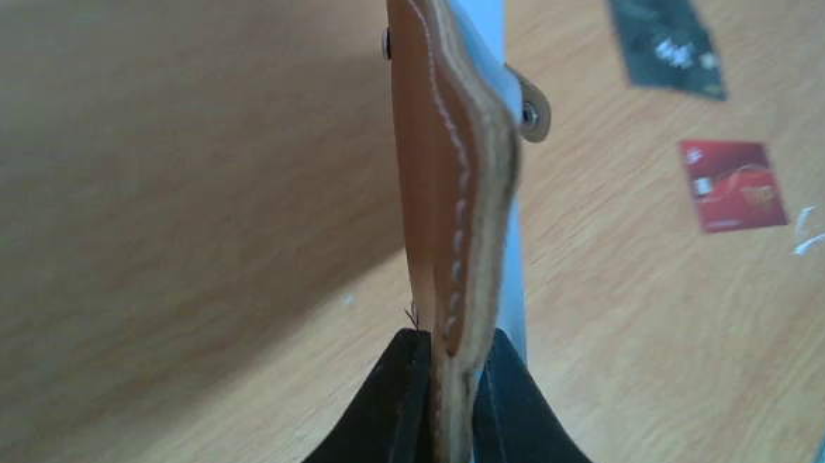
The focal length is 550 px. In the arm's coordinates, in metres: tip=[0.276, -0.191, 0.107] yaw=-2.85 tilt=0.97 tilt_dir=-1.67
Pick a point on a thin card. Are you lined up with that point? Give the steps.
Thin card: at (734, 186)
Going straight down, the gripper lands at: (299, 377)
Offset right in the image: about 0.238 m
Offset up in the image: about 0.112 m
Image right, in the arm's axes = (cos(yaw), sin(yaw)) = (cos(-2.85), sin(-2.85)) = (-0.958, -0.287)
Image up, in the arm's axes = (-sin(yaw), cos(yaw)) = (0.287, -0.958)
Move = offset right * image right + offset up * image up = 0.238 * (-0.958, -0.287) + 0.112 * (0.287, -0.958) = (-0.196, -0.176) m
Goal = tip + move = (0.276, -0.191) + (-0.196, -0.176) = (0.080, -0.367) m
Distance to move = sqrt((-0.196)^2 + (-0.176)^2) = 0.263 m
Lined up (within 0.02 m)? 0.263 >= 0.02, so no
